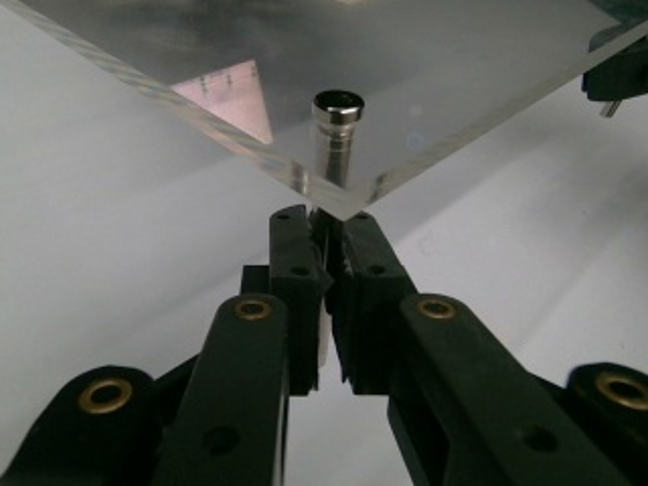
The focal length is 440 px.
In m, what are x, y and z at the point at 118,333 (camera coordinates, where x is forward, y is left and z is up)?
(0.148, 0.072, -0.032)

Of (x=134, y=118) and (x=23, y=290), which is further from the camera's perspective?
(x=134, y=118)

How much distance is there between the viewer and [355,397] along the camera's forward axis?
0.163 meters

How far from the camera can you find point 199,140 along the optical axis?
0.684ft

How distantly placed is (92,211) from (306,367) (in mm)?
132

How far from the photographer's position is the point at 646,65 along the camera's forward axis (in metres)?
0.215

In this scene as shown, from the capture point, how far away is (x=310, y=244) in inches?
3.68

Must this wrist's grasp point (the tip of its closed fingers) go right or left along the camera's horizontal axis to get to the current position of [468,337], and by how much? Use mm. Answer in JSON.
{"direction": "right", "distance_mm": 21}

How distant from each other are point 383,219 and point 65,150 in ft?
0.484

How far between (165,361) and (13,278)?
2.44 inches

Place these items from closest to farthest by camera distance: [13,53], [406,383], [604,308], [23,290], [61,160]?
[406,383] < [23,290] < [61,160] < [13,53] < [604,308]

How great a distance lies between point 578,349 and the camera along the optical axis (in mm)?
210

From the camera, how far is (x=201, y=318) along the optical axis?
161mm

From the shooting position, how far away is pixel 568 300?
0.226m

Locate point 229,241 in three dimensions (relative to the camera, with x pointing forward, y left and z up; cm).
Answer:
(18.3, 4.0, 0.0)

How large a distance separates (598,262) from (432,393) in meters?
0.229

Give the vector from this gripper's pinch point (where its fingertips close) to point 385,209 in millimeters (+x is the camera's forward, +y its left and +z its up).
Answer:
(109, -29, 19)

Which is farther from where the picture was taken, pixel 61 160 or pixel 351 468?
pixel 61 160

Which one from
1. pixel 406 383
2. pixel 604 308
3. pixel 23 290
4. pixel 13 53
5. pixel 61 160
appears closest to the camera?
pixel 406 383

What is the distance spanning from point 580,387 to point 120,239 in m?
0.157

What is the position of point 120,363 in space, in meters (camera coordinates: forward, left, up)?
(0.145, 0.070, -0.041)

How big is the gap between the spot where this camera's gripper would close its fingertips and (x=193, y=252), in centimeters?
8.3

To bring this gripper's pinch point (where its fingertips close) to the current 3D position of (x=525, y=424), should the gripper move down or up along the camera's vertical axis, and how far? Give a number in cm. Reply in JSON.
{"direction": "down", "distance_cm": 1.9}

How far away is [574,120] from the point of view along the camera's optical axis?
0.333 meters

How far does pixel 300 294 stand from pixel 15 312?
0.118 m

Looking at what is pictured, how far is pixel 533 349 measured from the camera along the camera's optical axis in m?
0.202

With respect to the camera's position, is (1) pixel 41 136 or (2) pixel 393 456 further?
(1) pixel 41 136
